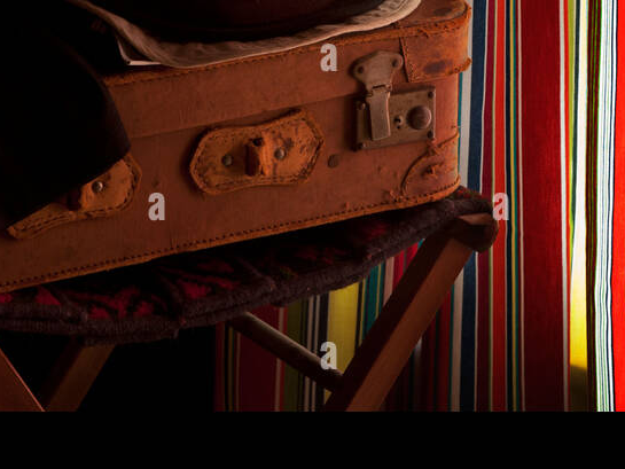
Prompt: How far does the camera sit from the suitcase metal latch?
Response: I'd say 5ft.

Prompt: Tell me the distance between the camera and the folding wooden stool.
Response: 4ft or so.

